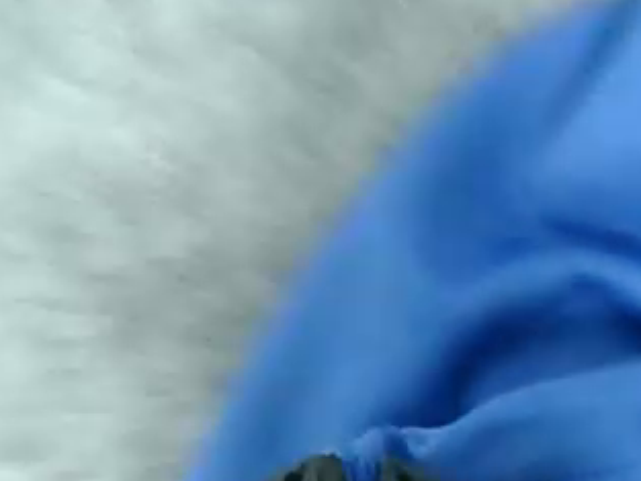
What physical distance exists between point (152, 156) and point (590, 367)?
8.9 centimetres

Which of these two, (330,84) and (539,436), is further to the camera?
(330,84)

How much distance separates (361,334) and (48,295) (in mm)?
63

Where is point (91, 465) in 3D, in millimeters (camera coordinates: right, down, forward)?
(-42, 41, 169)

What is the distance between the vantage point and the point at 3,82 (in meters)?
0.185

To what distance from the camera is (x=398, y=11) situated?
0.178 m

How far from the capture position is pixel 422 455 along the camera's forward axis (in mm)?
142

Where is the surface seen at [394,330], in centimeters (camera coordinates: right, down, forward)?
(1.2, 1.4, 14.8)

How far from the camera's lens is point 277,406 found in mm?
148

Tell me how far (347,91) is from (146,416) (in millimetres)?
70

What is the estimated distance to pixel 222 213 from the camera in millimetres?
175

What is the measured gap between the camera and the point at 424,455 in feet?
0.465

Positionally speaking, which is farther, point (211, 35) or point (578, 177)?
point (211, 35)

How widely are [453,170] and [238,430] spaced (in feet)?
0.183

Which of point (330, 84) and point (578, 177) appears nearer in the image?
point (578, 177)

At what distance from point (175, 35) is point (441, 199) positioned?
6.3 cm

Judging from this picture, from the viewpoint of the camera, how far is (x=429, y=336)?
14.7 cm

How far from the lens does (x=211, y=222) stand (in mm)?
175

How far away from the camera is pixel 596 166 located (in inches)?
5.88

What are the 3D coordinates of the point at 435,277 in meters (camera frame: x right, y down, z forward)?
(0.019, 0.006, 0.151)
